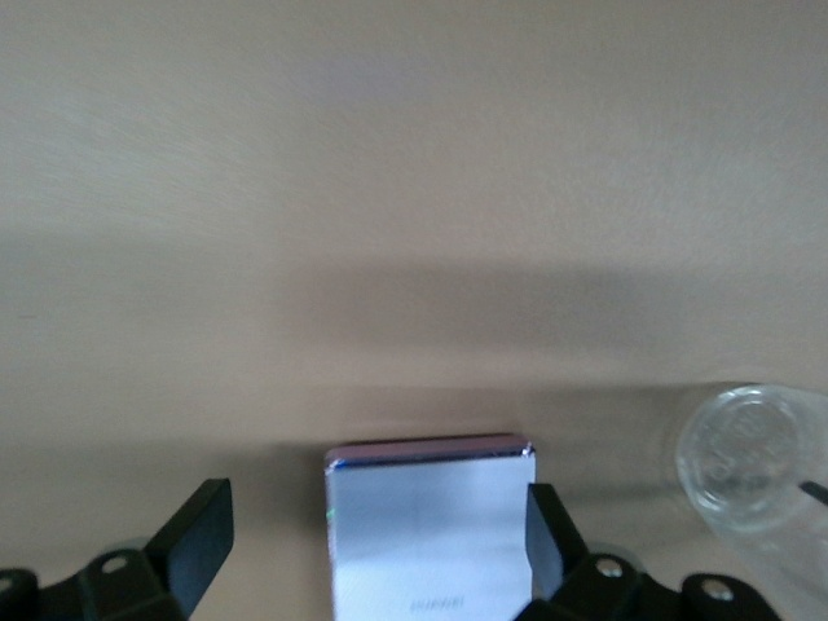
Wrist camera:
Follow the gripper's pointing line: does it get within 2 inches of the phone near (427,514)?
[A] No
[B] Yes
B
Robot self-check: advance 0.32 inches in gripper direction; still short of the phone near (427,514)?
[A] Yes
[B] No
A
